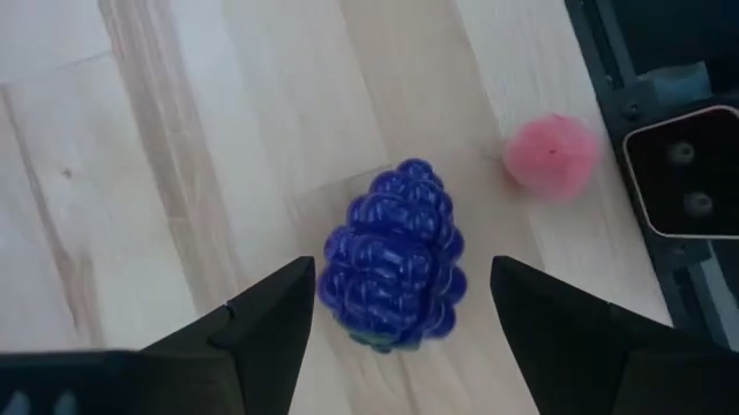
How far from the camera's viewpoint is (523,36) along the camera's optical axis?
0.154 metres

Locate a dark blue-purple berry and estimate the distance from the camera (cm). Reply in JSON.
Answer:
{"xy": [398, 254], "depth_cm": 11.1}

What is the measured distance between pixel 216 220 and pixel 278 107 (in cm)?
5.2

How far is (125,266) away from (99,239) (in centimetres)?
1.5

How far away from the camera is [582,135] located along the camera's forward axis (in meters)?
0.127

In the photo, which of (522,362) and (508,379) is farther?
(508,379)

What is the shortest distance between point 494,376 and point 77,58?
21.3cm

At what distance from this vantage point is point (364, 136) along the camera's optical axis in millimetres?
152

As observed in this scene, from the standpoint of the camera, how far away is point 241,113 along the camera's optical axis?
15.1 centimetres

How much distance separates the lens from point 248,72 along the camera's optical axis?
152 mm

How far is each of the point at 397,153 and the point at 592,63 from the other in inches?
3.54

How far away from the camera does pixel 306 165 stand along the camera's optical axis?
15.1 centimetres

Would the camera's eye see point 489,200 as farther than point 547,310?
Yes

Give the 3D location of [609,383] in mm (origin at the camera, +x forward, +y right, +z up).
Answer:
(62, 40, -29)

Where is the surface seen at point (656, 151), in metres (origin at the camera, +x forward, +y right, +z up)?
(0.129, 0.099, 0.021)

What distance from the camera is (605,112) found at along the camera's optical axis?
15.2cm

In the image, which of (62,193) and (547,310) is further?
(62,193)

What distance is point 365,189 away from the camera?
0.496ft

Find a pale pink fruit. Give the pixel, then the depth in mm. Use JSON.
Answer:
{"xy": [551, 152], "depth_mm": 129}
